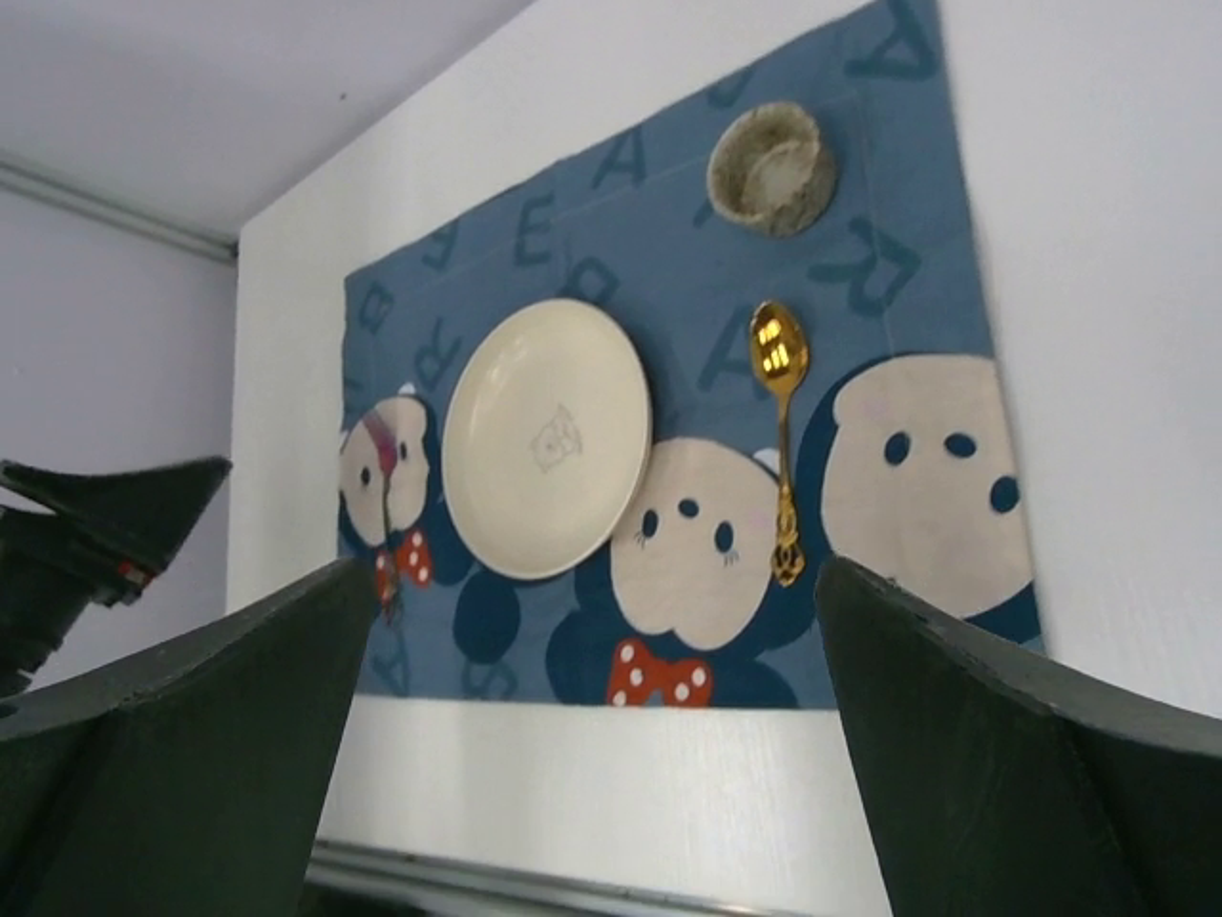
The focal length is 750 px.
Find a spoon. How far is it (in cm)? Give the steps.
Position in the image: (778, 350)
Opposite edges: (776, 302), (793, 580)
Size in pixels = √((793 - 776)² + (580 - 302)²) = 279 px
Actual size ≈ 16.3 cm
Depth = focal length · actual size / size in pixels = 750 · 16.3 / 279 = 43.8 cm
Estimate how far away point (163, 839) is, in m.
0.078
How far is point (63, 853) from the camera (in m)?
0.064
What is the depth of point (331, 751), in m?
0.127
